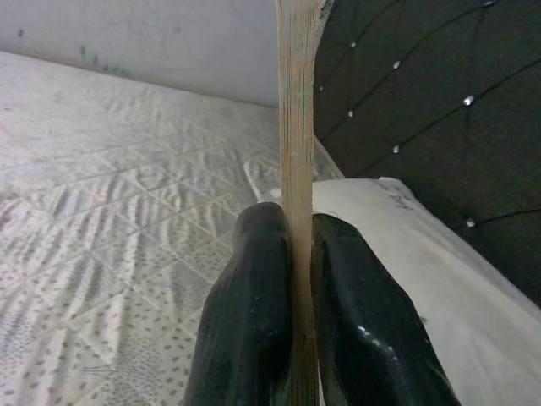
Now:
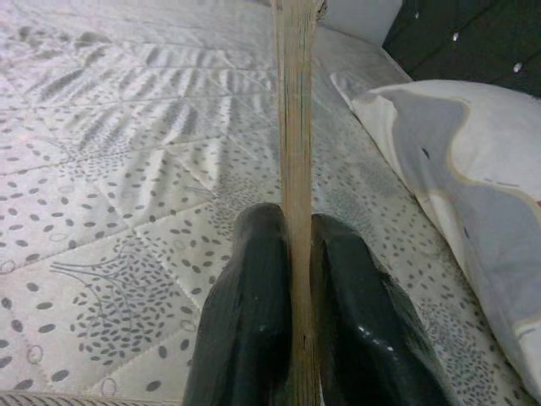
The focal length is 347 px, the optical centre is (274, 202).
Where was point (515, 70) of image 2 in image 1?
[394, 151]
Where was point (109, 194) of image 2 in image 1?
out of view
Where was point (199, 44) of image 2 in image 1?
[111, 168]
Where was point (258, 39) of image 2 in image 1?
[173, 140]
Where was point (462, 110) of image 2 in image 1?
hidden
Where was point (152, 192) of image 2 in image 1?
[51, 386]
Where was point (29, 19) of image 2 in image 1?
out of view
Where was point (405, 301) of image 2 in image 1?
on the gripper
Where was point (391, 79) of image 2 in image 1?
hidden
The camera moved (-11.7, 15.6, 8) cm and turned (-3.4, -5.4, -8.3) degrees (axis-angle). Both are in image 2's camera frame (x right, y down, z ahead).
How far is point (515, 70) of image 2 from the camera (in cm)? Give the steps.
Same point in image 1: (394, 151)
Lens distortion: small
With the camera's turn undone = (394, 151) rotated by (3.4, 5.4, 8.3) degrees = (441, 149)
Shift in y = 149 - 70 = 79 px
Pixels from centre = 149 - 202 = -53 px
Depth = (focal length * move down - pixels from centre * move ahead) / shift = (347 * 15.6 - (-53) * 8) / 79 = (5413.2 - (-424)) / 79 = 5837.2 / 79 = 73.9 cm
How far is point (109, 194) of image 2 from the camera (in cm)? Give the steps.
Same point in image 1: out of view, so can't triangulate
Depth by eye: about 31.9 cm
